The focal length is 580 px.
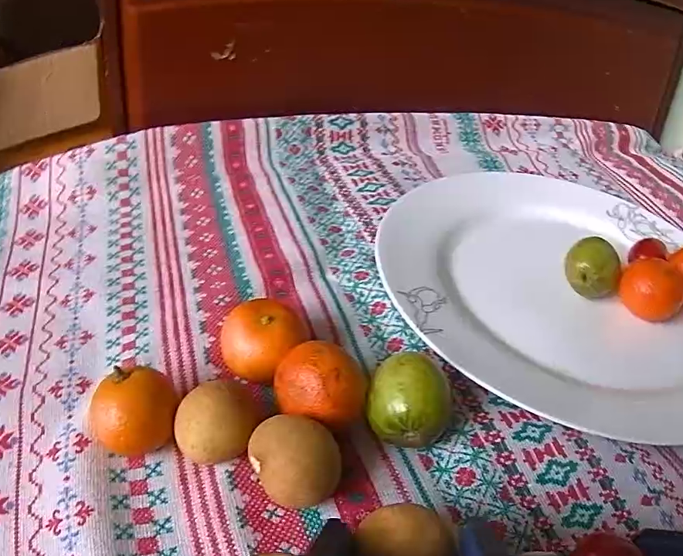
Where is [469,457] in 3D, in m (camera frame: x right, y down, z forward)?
(0.043, 0.061, 0.187)

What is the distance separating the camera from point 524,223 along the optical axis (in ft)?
1.02

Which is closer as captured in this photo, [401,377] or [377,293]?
[401,377]

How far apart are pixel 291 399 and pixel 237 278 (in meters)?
0.09

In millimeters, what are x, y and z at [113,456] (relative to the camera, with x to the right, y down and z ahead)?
(-80, 58, 182)

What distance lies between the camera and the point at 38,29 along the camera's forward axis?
620 mm

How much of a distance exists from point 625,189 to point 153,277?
321 millimetres

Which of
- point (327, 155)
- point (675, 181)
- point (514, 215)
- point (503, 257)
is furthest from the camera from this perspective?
point (675, 181)

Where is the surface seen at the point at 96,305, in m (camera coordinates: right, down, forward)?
(-0.112, 0.009, 0.247)

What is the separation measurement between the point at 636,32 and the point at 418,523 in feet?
1.43

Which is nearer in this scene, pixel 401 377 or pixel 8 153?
pixel 401 377

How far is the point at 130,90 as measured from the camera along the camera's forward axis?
343 mm

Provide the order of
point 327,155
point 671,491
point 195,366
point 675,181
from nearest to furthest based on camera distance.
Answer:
point 671,491 → point 195,366 → point 327,155 → point 675,181

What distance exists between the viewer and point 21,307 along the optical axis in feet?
0.81

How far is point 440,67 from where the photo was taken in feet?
1.26

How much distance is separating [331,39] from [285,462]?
285 millimetres

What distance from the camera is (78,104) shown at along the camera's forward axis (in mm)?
439

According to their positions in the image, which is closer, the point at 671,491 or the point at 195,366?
the point at 671,491

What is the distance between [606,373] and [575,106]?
290mm

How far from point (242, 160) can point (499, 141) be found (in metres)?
0.18

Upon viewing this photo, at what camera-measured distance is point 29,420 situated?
19.1cm

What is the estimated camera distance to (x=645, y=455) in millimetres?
186

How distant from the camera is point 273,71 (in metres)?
0.36
